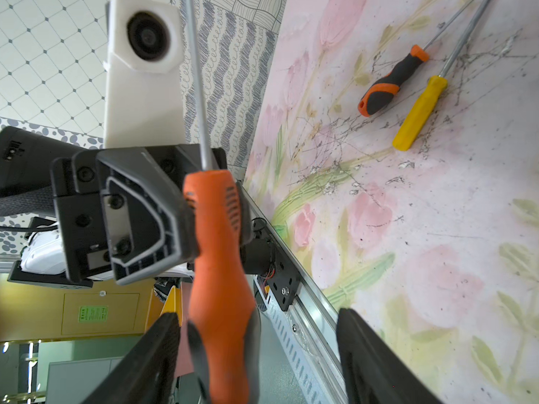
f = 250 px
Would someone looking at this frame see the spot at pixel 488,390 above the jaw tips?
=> no
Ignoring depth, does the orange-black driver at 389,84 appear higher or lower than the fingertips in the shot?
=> higher
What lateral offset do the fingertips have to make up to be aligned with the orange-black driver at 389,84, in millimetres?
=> right by 143 millimetres
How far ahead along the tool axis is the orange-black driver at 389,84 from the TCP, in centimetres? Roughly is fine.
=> 22 centimetres
